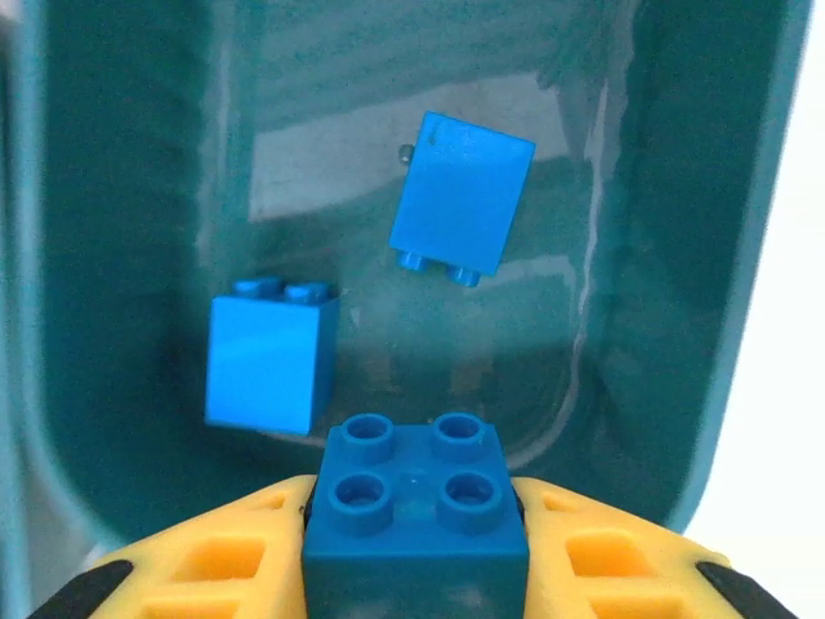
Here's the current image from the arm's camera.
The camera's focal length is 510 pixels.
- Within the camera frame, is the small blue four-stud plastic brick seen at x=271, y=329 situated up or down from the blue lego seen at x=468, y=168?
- Down
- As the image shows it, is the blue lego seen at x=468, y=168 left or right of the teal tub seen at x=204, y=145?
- Right
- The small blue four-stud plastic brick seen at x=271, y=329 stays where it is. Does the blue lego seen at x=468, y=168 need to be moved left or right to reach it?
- Left
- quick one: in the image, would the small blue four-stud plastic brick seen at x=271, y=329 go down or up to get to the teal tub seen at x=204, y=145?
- Up
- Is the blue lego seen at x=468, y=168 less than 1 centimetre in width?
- Nope
